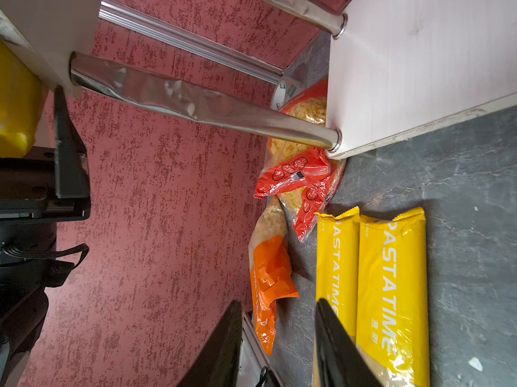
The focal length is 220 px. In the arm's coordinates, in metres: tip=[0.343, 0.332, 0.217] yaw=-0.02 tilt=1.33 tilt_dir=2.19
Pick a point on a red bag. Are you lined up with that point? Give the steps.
Red bag: at (305, 170)
Where the gripper would land, going straight down: (515, 302)
Error right in the picture ≈ -0.138 m
Error up in the picture ≈ 0.160 m
Picture right, in the arm's axes = (cos(yaw), sin(yaw)) = (cos(-0.02), sin(-0.02)) = (1.000, -0.020)
Picture up, in the arm's axes = (-sin(yaw), cos(yaw)) = (0.020, 1.000)
Move = error right · picture right + error up · picture up = -0.138 · (1.000, -0.020) + 0.160 · (0.020, 1.000) = (-0.135, 0.163) m
Goal = tip + move = (0.343, 0.332) + (-0.135, 0.163) = (0.208, 0.495) m
Length of the move = √((-0.135)² + 0.163²) = 0.212 m
Lined up (within 0.02 m)? 0.212 ≥ 0.02, so no
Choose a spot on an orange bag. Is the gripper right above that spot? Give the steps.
Orange bag: at (273, 285)
Where the gripper would land, going straight down: (515, 302)
Error right in the picture ≈ -0.291 m
Error up in the picture ≈ 0.021 m
Picture right, in the arm's axes = (cos(yaw), sin(yaw)) = (cos(-0.02), sin(-0.02)) = (1.000, -0.020)
Picture up, in the arm's axes = (-sin(yaw), cos(yaw)) = (0.020, 1.000)
Move = error right · picture right + error up · picture up = -0.291 · (1.000, -0.020) + 0.021 · (0.020, 1.000) = (-0.291, 0.027) m
Goal = tip + move = (0.343, 0.332) + (-0.291, 0.027) = (0.052, 0.359) m
Length of the move = √((-0.291)² + 0.027²) = 0.292 m
Lined up (within 0.02 m)? 0.292 ≥ 0.02, so no
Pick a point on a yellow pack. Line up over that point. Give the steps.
Yellow pack: at (391, 320)
Where the gripper would land, going straight down: (515, 302)
Error right in the picture ≈ -0.093 m
Error up in the picture ≈ -0.017 m
Picture right, in the arm's axes = (cos(yaw), sin(yaw)) = (cos(-0.02), sin(-0.02)) = (1.000, -0.020)
Picture up, in the arm's axes = (-sin(yaw), cos(yaw)) = (0.020, 1.000)
Move = error right · picture right + error up · picture up = -0.093 · (1.000, -0.020) + (-0.017) · (0.020, 1.000) = (-0.093, -0.015) m
Goal = tip + move = (0.343, 0.332) + (-0.093, -0.015) = (0.250, 0.317) m
Length of the move = √((-0.093)² + (-0.015)²) = 0.094 m
Lined up before moving (within 0.02 m)? 0.094 ≥ 0.02, so no
